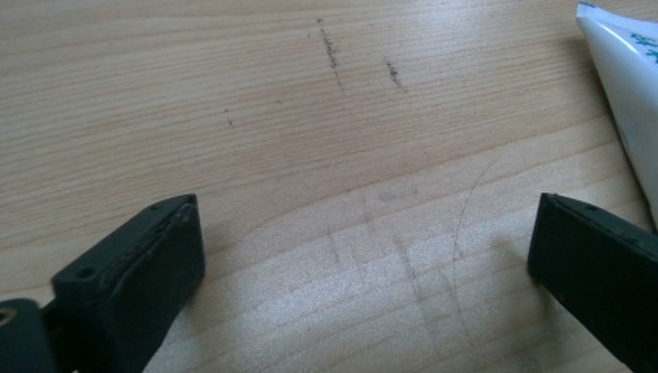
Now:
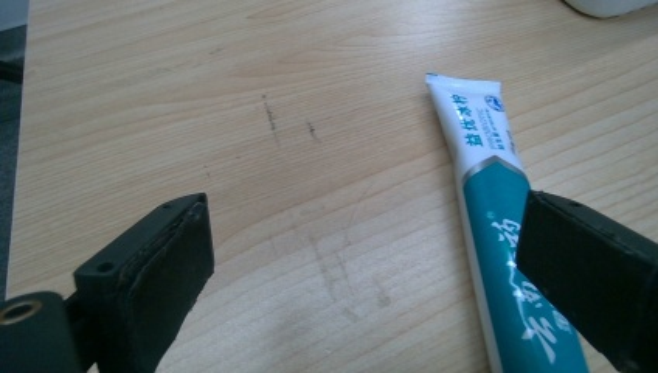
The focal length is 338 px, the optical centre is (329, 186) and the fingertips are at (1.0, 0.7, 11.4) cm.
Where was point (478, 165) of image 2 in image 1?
out of view
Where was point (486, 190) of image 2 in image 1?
out of view
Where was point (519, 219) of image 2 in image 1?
out of view
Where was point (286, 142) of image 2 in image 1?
[354, 86]
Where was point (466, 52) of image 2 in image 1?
out of view
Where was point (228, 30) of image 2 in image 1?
out of view
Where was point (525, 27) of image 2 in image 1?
out of view
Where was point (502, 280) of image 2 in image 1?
out of view
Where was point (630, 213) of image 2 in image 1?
out of view
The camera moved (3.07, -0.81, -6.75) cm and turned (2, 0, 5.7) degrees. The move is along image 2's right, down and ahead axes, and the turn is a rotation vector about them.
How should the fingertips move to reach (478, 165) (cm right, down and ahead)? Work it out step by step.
Match in image 1: out of view, so can't triangulate
Depth by eye ≈ 15.7 cm
Right of the camera = (x − centre x) × depth ÷ focal length = (478 − 329) × 15.7 ÷ 338 = 6.9 cm
Down from the camera = (y − centre y) × depth ÷ focal length = (165 − 186) × 15.7 ÷ 338 = -1.0 cm
Offset = (right, down, depth) − fingertips = (6.9, -1.0, 15.7) − (1.0, 0.7, 11.4) = (5.9, -1.7, 4.3) cm
Would the fingertips close on that exact spot? no
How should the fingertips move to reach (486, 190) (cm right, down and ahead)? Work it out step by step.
Match in image 1: out of view, so can't triangulate
Depth by eye ≈ 15.0 cm
Right of the camera = (x − centre x) × depth ÷ focal length = (486 − 329) × 15.0 ÷ 338 = 7.0 cm
Down from the camera = (y − centre y) × depth ÷ focal length = (190 − 186) × 15.0 ÷ 338 = 0.2 cm
Offset = (right, down, depth) − fingertips = (7.0, 0.2, 15.0) − (1.0, 0.7, 11.4) = (6.0, -0.5, 3.6) cm
Would the fingertips close on that exact spot? no
